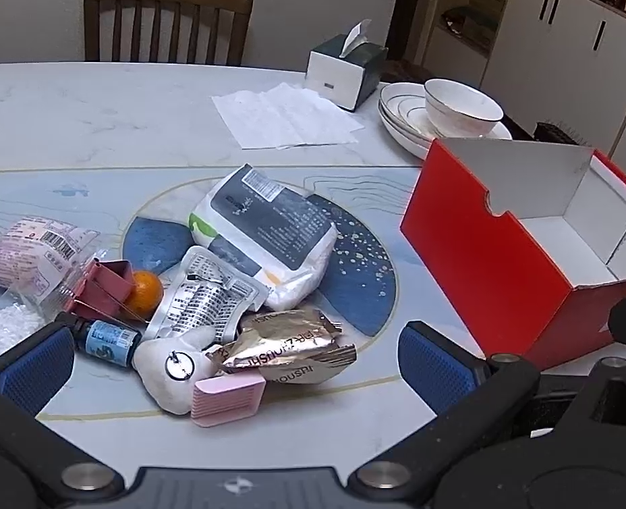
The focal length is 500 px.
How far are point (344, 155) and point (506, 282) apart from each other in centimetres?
29.5

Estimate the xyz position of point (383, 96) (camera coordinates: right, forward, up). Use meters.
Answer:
(0.098, 0.648, 0.207)

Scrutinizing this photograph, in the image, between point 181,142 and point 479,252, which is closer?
point 479,252

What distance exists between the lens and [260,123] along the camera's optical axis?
2.045ft

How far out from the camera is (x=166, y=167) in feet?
1.667

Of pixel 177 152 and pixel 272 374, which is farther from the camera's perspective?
pixel 177 152

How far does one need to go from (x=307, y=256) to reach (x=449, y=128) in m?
0.326

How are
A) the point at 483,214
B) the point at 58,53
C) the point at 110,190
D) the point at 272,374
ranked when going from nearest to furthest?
the point at 272,374 < the point at 483,214 < the point at 110,190 < the point at 58,53

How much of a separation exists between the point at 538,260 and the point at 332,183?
26.9 cm

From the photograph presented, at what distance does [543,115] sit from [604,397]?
2.583m

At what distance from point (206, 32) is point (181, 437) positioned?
1217 mm

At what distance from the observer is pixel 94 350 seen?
305 mm

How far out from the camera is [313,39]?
142.6 cm

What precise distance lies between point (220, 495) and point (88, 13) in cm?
134.8

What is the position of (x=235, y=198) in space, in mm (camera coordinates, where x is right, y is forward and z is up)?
(-63, 403, 45)

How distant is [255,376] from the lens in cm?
29.7

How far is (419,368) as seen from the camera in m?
0.131

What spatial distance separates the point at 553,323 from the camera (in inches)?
13.45

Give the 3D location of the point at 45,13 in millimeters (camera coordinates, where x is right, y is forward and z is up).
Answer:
(-695, 1087, 634)

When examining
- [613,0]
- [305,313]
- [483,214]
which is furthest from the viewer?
[613,0]

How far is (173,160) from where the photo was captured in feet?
1.716

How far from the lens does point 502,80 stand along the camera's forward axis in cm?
253.8

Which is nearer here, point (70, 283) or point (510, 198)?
point (70, 283)
